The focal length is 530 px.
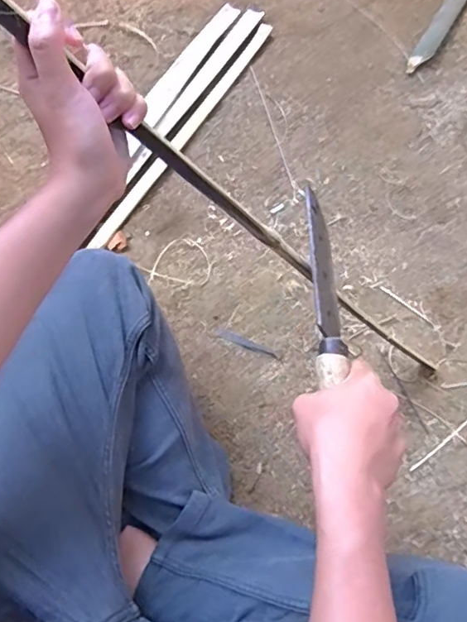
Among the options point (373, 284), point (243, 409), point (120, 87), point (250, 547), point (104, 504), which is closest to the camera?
point (120, 87)

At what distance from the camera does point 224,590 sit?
53.9 centimetres

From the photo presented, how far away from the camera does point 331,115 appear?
1007mm

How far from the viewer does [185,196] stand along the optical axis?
0.935 meters

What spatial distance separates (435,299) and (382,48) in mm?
550

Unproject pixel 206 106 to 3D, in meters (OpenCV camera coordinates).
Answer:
(-0.052, -0.389, 0.999)

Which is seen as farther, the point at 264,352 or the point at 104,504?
the point at 264,352

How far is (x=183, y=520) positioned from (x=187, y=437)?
92mm

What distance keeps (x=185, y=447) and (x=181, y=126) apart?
0.613m

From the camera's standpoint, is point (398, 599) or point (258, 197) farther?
point (258, 197)

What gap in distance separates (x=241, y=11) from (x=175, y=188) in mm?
462

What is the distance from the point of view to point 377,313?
851 mm

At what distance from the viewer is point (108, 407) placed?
550 mm

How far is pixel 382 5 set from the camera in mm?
1124

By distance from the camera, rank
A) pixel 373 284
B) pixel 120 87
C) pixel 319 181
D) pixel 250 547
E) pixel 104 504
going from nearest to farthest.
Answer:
pixel 120 87, pixel 104 504, pixel 250 547, pixel 373 284, pixel 319 181

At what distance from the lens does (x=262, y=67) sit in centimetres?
104.8

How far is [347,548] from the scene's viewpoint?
1.198 ft

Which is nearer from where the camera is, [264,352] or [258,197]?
[264,352]

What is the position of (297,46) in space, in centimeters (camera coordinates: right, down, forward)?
(12.9, -53.6, 107.1)

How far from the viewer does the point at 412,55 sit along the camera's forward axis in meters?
1.043

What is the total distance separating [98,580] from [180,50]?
0.976 meters

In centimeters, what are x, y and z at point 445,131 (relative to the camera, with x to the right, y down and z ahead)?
(40.0, -33.9, 100.6)

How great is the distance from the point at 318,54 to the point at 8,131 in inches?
24.50
